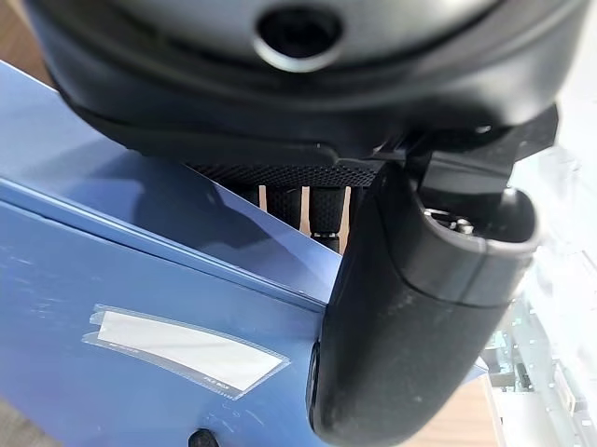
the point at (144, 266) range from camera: 82 mm
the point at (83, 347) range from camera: 101 mm
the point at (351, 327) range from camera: 79 mm
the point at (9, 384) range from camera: 109 mm
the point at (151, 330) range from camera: 98 mm
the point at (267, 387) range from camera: 121 mm
